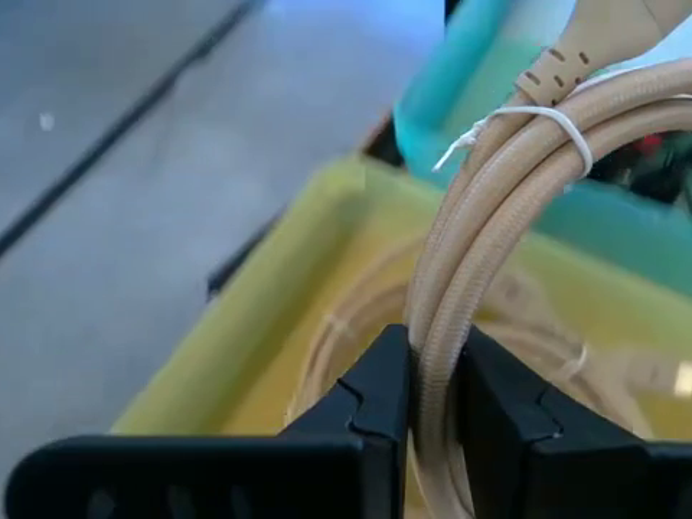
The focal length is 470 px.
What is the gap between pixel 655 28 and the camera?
0.249 feet

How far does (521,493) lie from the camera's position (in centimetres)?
6.1

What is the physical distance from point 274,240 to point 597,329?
0.16 meters

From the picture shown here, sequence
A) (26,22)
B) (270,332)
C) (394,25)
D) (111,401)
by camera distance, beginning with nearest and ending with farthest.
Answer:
(270,332), (111,401), (394,25), (26,22)

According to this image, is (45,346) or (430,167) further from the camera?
(45,346)

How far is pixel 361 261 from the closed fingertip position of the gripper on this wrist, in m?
0.17

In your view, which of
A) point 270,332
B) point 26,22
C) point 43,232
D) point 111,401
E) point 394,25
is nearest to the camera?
point 270,332

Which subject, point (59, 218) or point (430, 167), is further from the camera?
point (59, 218)

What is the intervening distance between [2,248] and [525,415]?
5.571 feet

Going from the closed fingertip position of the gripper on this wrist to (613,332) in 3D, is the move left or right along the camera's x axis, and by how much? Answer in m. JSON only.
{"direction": "right", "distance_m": 0.110}

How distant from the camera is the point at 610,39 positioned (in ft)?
0.25

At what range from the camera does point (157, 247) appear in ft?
4.43

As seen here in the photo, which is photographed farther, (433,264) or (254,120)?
(254,120)

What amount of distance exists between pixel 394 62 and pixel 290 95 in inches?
14.46

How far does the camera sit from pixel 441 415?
8.6 centimetres

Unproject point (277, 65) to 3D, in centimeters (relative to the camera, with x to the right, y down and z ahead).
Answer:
(-23.4, -67.3, 164.6)

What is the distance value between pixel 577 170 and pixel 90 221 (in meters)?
1.56

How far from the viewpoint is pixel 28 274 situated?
1365mm

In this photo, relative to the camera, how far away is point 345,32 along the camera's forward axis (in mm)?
1685

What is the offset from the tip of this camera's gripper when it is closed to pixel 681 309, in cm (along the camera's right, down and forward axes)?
(13.1, 0.2, 8.7)

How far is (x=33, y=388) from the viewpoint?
1.20 m

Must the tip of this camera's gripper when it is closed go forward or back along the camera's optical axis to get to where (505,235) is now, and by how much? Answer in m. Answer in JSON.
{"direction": "back", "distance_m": 0.030}

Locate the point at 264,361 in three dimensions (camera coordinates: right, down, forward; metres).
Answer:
(-0.043, 0.054, 0.251)

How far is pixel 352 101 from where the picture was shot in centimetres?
151.2

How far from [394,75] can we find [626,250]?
144.3 centimetres

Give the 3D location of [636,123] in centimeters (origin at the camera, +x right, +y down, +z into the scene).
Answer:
(5.3, -2.5, 8.1)

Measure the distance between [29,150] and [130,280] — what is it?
67.3 cm
